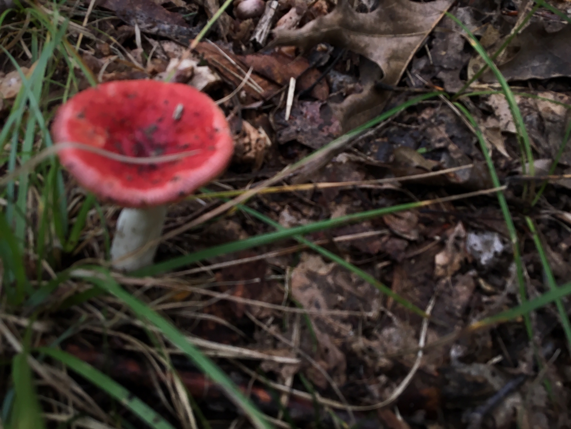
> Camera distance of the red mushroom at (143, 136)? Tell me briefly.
The estimated depth of the red mushroom at (143, 136) from the camera is 17.0 centimetres.
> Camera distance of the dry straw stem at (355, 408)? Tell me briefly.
The estimated depth of the dry straw stem at (355, 408) from the camera is 17.3 centimetres.
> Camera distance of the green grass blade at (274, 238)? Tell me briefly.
The estimated depth of the green grass blade at (274, 238) from the camera is 16.3 centimetres.
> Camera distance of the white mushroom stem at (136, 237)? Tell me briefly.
The estimated depth of the white mushroom stem at (136, 237) from the camera is 18.4 centimetres.
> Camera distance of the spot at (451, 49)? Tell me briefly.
The estimated depth of the spot at (451, 49) from the camera is 27.5 centimetres.
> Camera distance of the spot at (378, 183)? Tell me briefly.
The estimated depth of the spot at (378, 183) from the camera is 22.7 centimetres.
